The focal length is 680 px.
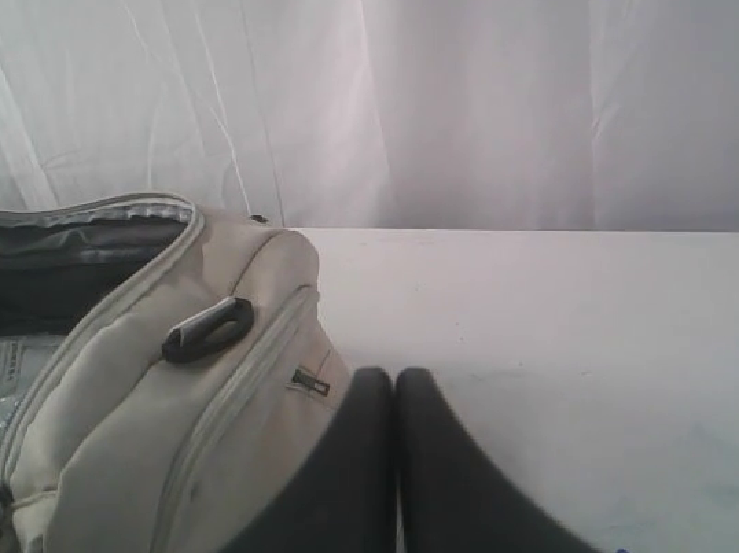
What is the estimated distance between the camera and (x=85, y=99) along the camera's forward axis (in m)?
0.894

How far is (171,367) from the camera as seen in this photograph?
1.012 ft

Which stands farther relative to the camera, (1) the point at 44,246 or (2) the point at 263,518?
(1) the point at 44,246

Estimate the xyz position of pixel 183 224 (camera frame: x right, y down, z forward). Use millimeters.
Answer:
(-118, -33, 433)

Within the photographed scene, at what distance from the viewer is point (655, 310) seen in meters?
0.616

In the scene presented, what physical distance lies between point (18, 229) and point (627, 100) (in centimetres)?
61.5

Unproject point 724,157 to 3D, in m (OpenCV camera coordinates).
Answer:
(0.398, -0.134, 0.752)

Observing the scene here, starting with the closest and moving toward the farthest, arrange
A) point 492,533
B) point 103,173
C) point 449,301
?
point 492,533 < point 449,301 < point 103,173

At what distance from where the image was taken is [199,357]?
0.311m

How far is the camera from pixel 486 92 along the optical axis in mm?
774

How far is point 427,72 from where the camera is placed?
777mm

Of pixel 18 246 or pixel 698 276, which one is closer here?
pixel 18 246

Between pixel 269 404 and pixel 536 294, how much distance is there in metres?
0.412

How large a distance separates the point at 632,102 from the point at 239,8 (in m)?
0.463

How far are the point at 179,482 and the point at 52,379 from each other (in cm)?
7.7

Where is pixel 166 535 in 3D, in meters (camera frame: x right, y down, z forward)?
(-0.073, 0.094, 0.255)

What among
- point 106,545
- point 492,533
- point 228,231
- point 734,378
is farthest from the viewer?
point 734,378

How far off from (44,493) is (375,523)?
0.725ft

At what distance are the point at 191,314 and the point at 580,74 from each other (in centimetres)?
56.6

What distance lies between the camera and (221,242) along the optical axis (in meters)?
0.395

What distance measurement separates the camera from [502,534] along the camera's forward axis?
0.071 meters

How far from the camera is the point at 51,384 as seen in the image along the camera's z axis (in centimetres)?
29.1

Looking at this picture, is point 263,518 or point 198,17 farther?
point 198,17
